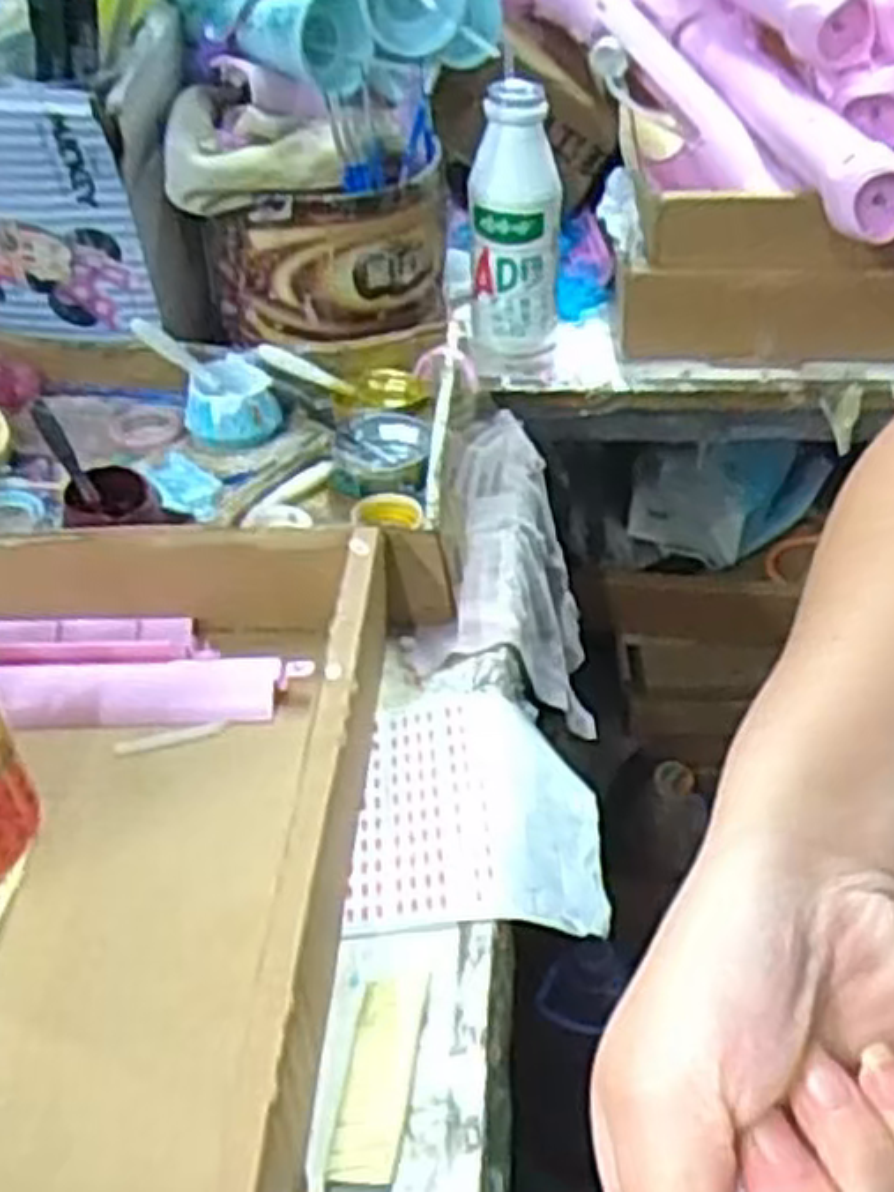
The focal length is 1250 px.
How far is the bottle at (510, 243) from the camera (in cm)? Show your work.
Edges: (514, 75), (514, 373)
Real size ≈ 16.5 cm
Size in pixels = 373 - 75 = 298 px
Distance = focal length * real size / size in pixels = 1250 * 16.5 / 298 = 69.2 cm
